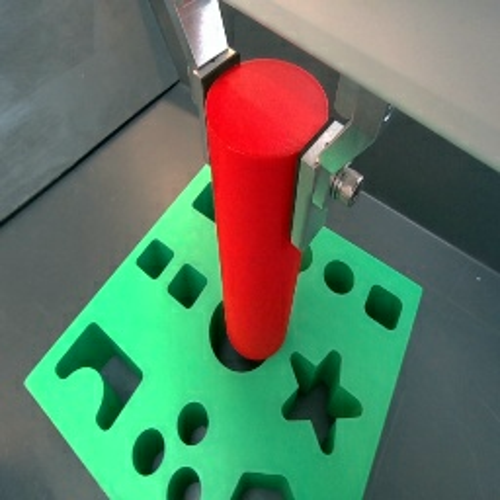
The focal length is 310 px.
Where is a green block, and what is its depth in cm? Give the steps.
Pixel: (153, 383)
Opposite edges: (93, 298), (376, 444)
Apparent span = √((376 - 93)² + (444 - 298)²) = 318 px
Physical span ≈ 23.2 cm
Distance = focal length × physical span / apparent span = 310 × 23.2 / 318 = 22.6 cm
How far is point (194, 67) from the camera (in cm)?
12.7
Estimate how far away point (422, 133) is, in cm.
30.9
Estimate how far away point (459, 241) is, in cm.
33.0
